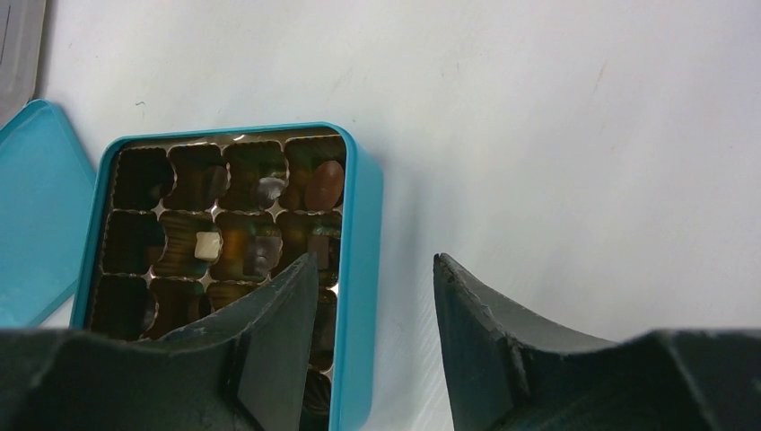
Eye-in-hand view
(1) The lid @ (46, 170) doesn't move. Which way, right or left, does the teal box @ (308, 139) need to travel in the image to reach it?
Solution: left
(2) From where the camera sits, is the teal box @ (308, 139) closer or farther than the lid?
Solution: closer
